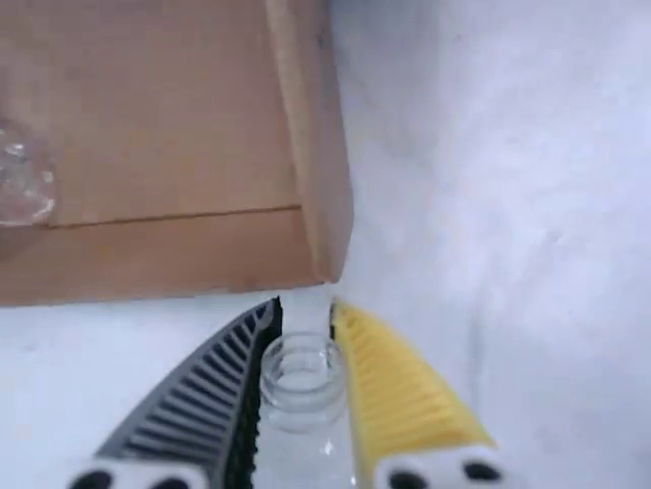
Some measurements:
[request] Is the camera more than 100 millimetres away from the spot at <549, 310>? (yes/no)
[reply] yes
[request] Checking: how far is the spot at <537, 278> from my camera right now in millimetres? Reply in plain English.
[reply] The spot at <537, 278> has a depth from the camera of 160 millimetres.
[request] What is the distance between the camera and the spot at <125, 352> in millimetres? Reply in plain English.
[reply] The spot at <125, 352> lies at roughly 199 millimetres from the camera.
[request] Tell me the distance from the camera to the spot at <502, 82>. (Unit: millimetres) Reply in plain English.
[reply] In camera coordinates, the spot at <502, 82> has a depth of 137 millimetres.
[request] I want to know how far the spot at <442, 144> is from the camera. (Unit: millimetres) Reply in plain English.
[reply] The z-distance from the camera to the spot at <442, 144> is 146 millimetres.
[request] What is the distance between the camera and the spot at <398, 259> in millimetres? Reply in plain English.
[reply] From the viewpoint of this photo, the spot at <398, 259> is 165 millimetres away.
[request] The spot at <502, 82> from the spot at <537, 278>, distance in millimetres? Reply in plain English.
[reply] The actual distance between the spot at <502, 82> and the spot at <537, 278> is close to 68 millimetres.
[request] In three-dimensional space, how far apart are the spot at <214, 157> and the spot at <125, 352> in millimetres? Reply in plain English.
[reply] The distance separating the spot at <214, 157> and the spot at <125, 352> is roughly 101 millimetres.
